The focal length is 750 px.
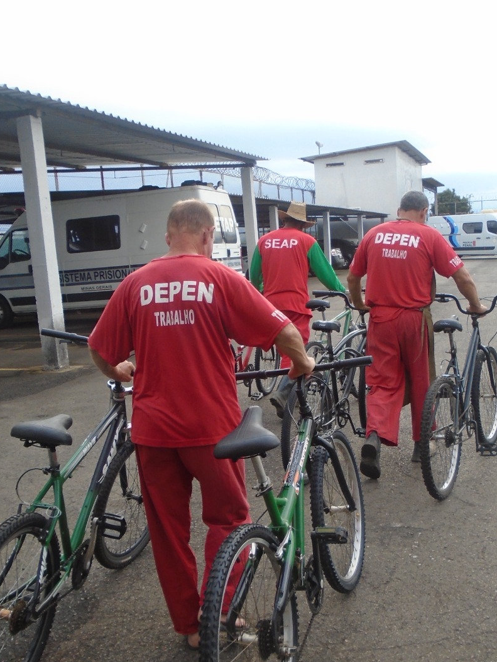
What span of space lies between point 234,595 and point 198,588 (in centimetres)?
84

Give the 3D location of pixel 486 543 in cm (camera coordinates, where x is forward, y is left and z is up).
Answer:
(396, -130, -116)

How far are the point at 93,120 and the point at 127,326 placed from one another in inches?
377

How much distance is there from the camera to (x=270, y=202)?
2513cm

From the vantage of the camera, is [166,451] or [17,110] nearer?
[166,451]

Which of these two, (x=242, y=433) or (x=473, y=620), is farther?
(x=473, y=620)

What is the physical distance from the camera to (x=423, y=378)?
5114 millimetres

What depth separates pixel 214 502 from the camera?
2.88 m

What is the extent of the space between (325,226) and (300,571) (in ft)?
91.0

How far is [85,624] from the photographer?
3409 millimetres

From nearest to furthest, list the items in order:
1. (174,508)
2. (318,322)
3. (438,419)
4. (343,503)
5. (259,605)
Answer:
(259,605) < (174,508) < (343,503) < (438,419) < (318,322)

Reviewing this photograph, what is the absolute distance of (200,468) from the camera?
9.27ft

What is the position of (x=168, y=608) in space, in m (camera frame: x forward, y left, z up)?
(3.21, 0.35, -1.22)

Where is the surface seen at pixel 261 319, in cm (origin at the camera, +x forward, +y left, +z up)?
(283, -5, 4)

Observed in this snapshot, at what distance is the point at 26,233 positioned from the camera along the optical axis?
1691 cm

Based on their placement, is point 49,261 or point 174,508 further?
point 49,261

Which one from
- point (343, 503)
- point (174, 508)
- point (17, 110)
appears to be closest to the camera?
point (174, 508)

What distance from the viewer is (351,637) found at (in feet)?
10.3

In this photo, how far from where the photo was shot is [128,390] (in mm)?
3422

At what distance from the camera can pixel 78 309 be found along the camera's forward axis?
1764 cm

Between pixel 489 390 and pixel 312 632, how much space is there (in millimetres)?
3098

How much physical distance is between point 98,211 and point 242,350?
378 inches

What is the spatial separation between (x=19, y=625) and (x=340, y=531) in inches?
50.6
